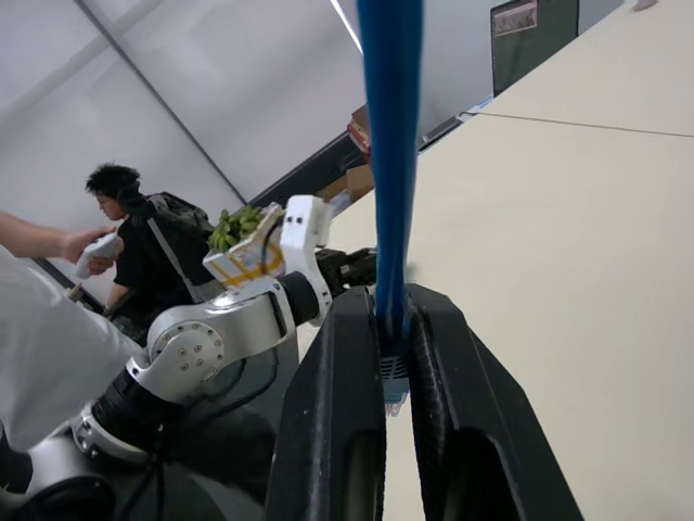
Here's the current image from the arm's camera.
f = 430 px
### How far is the spot at column 207, row 348 away from the spot at column 58, row 506? In meters, please.
0.131

### Is distance camera to the spot at column 219, row 355 smaller than 0.2 metres?
No.

### Does the spot at column 399, row 262 lie beyond 0.1 metres of the camera?
No.

### Work out how far the spot at column 679, row 130 is from the camera's viewpoint. In meters, please.
0.365

### Of the spot at column 58, row 506 and the spot at column 343, row 261, is the latter farther from the camera?
Yes.

### How far back from the lens is the spot at column 362, row 292? In meters, please.
0.084

